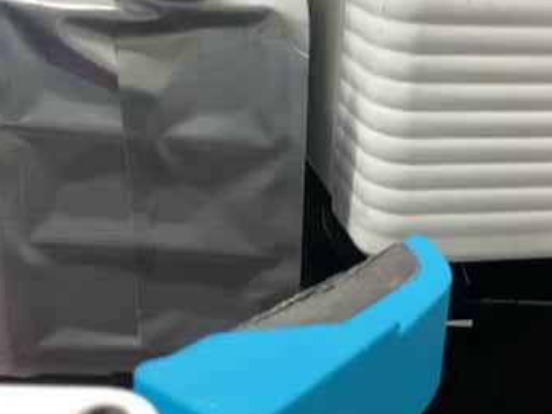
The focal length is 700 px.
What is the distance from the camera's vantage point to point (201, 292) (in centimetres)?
22.6

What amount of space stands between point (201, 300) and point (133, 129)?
61 millimetres

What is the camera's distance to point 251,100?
0.640 ft

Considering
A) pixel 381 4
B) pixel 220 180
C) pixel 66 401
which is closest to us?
pixel 66 401

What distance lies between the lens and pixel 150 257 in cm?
22.0

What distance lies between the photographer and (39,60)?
0.620ft

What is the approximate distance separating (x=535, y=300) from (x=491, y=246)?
79 millimetres

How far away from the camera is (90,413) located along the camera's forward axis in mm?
68

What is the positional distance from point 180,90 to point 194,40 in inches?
0.58

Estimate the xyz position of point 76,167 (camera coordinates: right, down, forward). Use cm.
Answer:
(-5.7, -1.1, 20.5)

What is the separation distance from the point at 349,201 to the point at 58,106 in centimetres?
8.6

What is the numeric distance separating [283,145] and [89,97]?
0.055 m

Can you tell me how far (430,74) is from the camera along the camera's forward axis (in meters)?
0.181

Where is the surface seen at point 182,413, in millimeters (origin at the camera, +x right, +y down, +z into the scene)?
(-9, 20, 70)

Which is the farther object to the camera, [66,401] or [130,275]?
[130,275]

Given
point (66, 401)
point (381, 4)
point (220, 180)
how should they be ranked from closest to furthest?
point (66, 401) → point (381, 4) → point (220, 180)

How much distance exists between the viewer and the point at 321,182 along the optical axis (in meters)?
0.238

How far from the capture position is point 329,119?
225 millimetres

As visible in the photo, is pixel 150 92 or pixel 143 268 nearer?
pixel 150 92

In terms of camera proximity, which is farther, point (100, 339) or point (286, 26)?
point (100, 339)

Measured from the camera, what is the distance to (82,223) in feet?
0.702

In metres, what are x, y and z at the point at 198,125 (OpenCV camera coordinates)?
(-0.022, -0.023, 0.199)

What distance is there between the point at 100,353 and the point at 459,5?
156 mm
